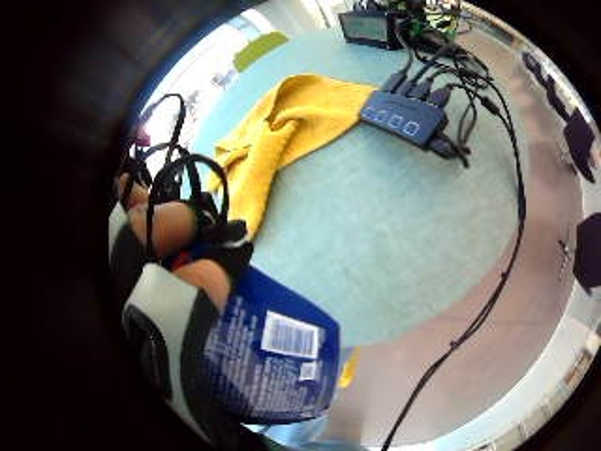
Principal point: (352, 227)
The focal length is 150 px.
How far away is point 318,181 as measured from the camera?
0.550ft

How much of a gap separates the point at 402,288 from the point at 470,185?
13.7 cm

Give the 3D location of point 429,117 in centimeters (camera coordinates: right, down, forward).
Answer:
(6.4, -9.2, 9.6)

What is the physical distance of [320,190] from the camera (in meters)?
0.167

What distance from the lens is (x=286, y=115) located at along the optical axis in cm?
15.2

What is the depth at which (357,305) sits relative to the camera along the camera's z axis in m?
0.158

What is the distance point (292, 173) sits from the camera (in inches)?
6.92

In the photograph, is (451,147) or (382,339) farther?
(382,339)

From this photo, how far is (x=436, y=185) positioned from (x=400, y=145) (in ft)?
0.192

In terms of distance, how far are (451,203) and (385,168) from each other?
8.0cm

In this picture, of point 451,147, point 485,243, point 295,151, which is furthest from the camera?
point 295,151

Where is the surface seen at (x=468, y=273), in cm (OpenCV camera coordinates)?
(12.9, 5.1, 13.4)

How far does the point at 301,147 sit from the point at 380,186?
108mm

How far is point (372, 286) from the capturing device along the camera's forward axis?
0.155m

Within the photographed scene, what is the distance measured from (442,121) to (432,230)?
104mm

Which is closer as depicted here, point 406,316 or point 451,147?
point 451,147

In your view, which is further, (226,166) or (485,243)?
(226,166)

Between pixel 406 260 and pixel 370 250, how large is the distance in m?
0.038

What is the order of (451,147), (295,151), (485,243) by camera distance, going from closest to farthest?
(451,147) < (485,243) < (295,151)

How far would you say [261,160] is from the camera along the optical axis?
0.150m

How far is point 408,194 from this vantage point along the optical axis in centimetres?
14.9

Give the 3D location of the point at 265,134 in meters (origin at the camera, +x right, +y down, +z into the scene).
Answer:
(-0.104, -0.111, 0.143)

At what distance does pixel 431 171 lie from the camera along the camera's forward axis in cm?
14.4
